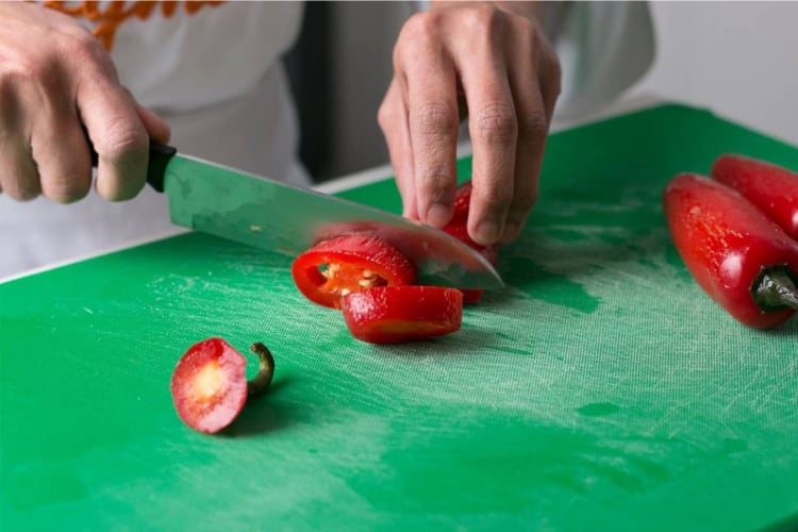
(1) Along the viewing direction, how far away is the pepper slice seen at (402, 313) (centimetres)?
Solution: 74.6 cm
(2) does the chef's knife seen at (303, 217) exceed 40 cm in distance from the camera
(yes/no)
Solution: yes
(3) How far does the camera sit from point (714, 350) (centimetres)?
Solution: 76.4 cm
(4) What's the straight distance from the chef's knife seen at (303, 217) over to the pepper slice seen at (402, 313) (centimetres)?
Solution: 8.2 cm
